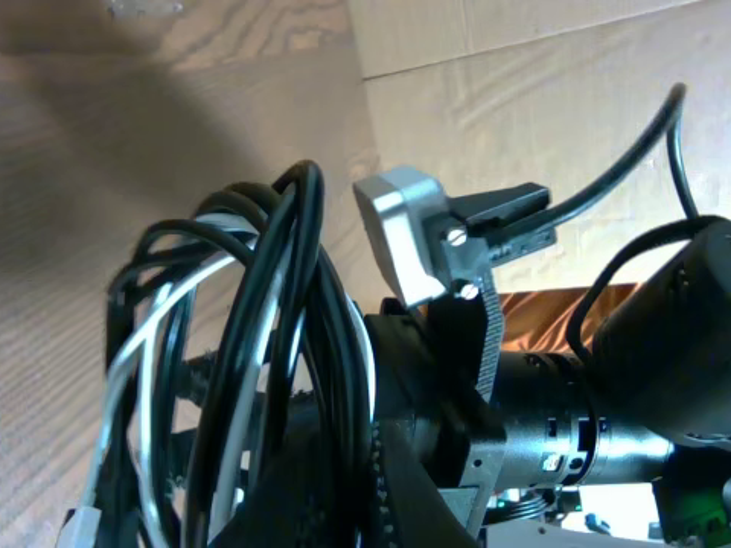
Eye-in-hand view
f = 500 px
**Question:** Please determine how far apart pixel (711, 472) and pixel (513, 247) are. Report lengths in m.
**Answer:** 0.132 m

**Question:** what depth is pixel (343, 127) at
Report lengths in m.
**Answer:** 0.687 m

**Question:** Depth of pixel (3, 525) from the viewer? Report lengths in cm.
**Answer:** 20.7 cm

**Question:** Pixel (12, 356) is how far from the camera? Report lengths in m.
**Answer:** 0.217 m

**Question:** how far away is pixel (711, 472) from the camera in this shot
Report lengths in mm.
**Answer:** 198 mm

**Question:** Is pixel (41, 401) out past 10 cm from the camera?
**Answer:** Yep

